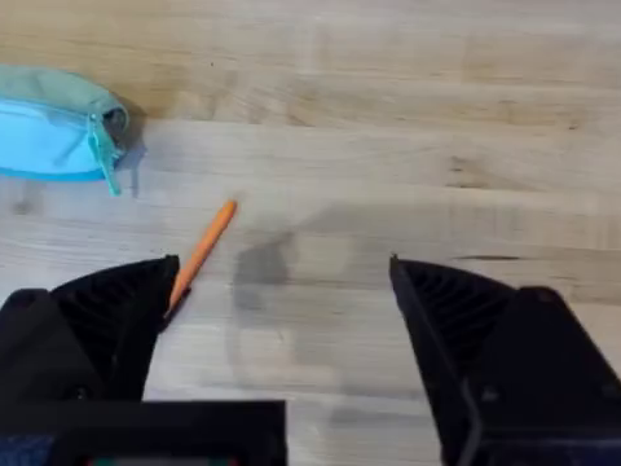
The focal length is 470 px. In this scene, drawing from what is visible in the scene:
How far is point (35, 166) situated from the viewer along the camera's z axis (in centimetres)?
36.6

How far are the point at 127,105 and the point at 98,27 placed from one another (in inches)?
2.94

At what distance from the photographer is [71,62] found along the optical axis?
0.401 meters

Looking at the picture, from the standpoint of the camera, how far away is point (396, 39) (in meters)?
0.414

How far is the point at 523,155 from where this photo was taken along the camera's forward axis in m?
0.414

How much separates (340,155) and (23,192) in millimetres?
277

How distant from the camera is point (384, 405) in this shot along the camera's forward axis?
0.403m

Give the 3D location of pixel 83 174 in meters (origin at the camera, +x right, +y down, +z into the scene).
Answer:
(-0.188, -0.049, 0.380)

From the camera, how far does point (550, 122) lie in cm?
41.6

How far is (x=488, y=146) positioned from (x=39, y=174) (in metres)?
0.377

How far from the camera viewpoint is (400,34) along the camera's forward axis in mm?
414

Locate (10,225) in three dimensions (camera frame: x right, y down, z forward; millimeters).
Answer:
(-260, -6, 394)

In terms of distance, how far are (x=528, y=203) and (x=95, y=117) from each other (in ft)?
1.163

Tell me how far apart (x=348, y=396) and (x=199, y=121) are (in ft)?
0.876

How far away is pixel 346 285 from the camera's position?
0.405 meters

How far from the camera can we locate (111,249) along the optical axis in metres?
0.397

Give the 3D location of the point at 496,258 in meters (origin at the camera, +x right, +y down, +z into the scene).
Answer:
(0.156, 0.021, 0.411)

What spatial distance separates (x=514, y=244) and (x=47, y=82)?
397 millimetres
